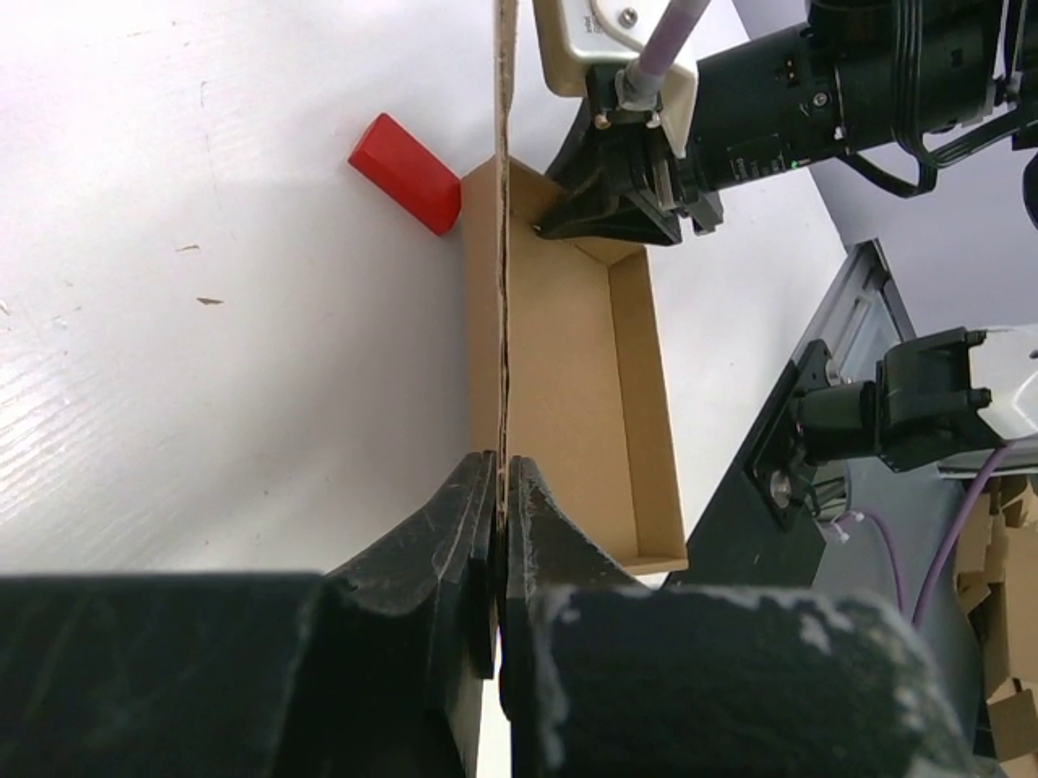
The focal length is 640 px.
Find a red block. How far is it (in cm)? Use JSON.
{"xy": [407, 170], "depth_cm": 31.0}
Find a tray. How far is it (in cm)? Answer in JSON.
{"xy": [568, 391], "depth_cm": 35.6}
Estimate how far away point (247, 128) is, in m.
0.274
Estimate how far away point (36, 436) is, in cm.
21.0
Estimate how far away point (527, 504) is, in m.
0.106
